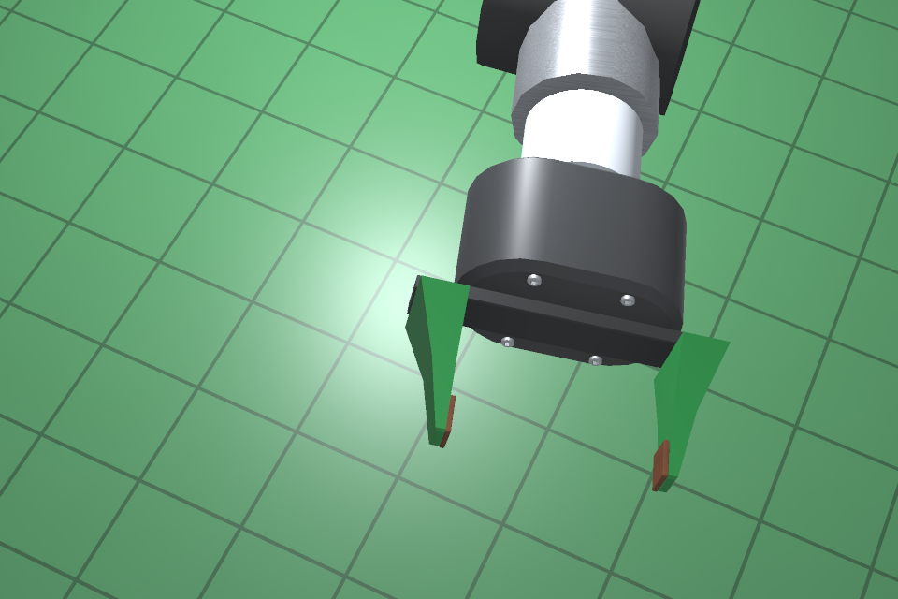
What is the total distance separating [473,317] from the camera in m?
0.513

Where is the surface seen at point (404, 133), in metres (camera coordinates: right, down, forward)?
(-0.023, -0.084, 0.724)

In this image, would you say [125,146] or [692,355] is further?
[125,146]

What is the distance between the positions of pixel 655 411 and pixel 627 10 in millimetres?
184

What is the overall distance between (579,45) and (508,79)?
0.617ft

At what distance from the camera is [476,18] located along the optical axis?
2.509 ft

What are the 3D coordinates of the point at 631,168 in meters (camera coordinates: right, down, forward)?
(0.069, -0.050, 0.542)

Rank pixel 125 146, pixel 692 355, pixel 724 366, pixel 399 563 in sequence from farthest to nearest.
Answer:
pixel 125 146
pixel 724 366
pixel 399 563
pixel 692 355

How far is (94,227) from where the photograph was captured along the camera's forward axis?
2.260 ft

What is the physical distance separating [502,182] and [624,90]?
7.0 centimetres

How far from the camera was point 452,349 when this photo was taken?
0.490 m

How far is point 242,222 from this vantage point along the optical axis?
693 millimetres

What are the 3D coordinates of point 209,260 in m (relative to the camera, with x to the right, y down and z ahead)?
(-0.115, -0.019, 0.681)

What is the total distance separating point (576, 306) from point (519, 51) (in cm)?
13.6

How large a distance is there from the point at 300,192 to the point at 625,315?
243 millimetres

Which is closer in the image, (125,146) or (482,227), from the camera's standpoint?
(482,227)

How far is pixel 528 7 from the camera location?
0.582 metres

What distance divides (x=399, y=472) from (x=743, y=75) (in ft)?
0.948

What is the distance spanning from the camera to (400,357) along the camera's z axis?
25.89 inches

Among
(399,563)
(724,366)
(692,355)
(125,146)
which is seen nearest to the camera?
(692,355)

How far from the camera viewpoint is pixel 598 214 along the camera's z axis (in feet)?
1.680

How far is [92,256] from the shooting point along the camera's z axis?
68.0cm

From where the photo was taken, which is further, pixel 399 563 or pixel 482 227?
pixel 399 563
